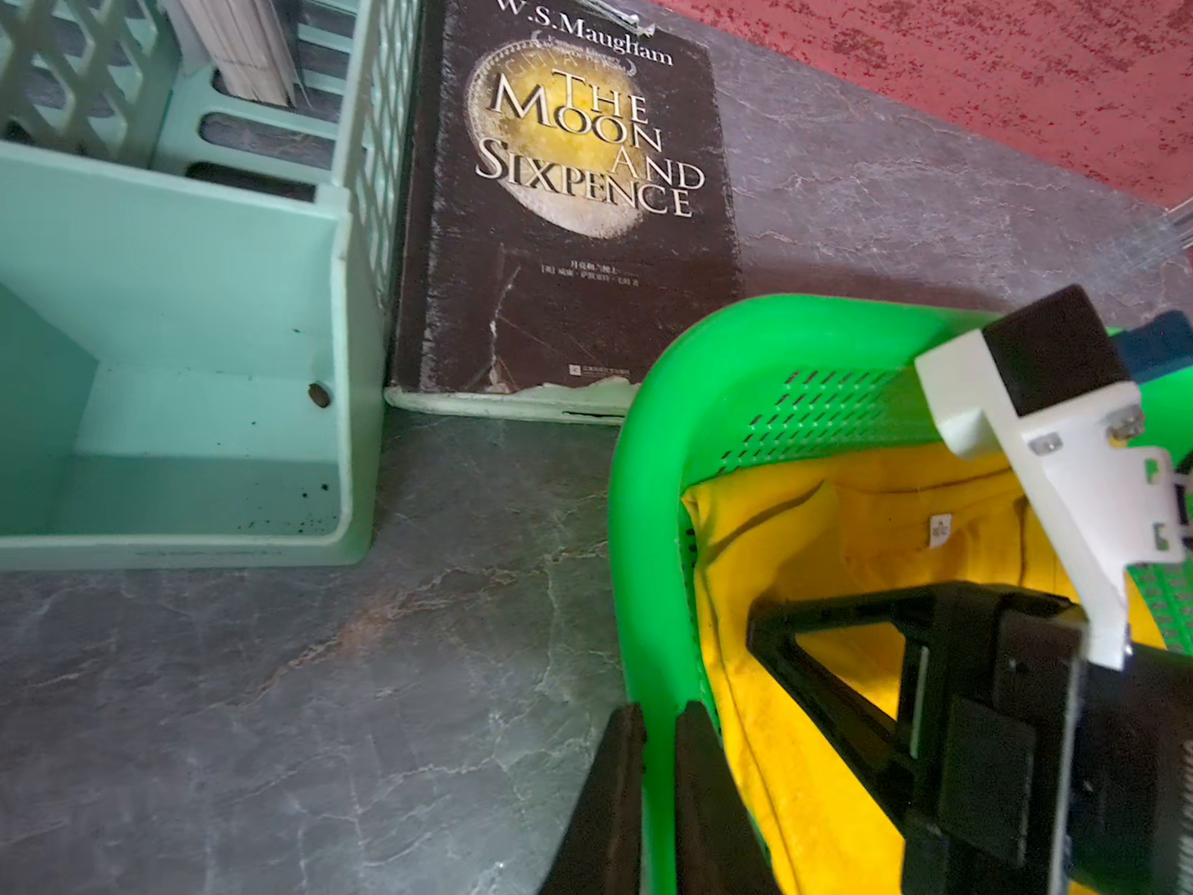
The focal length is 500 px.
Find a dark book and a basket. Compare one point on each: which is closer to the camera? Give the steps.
Dark book: pixel (572, 244), depth: about 22.3 cm
Basket: pixel (791, 380), depth: about 15.1 cm
Compare the depths: 15.1 < 22.3
Closer: basket
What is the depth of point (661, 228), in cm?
24.3
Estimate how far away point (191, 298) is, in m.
0.134
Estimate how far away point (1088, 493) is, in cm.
11.8
